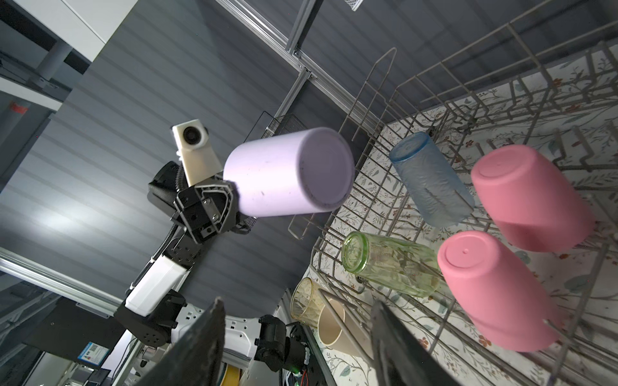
How long is the blue-grey cup (inches)? Roughly 6.1 in
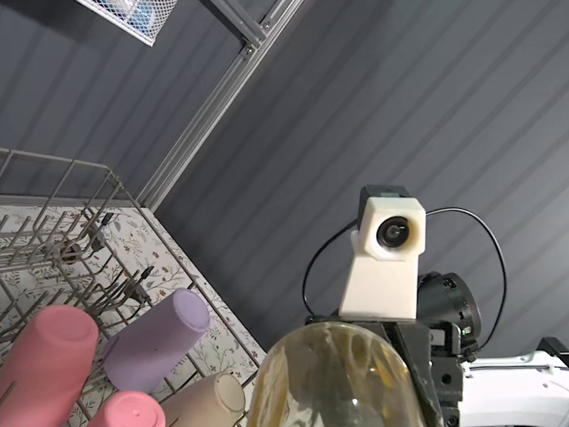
How long is the lavender cup at pixel [157, 348] (inches)? Roughly 5.8 in
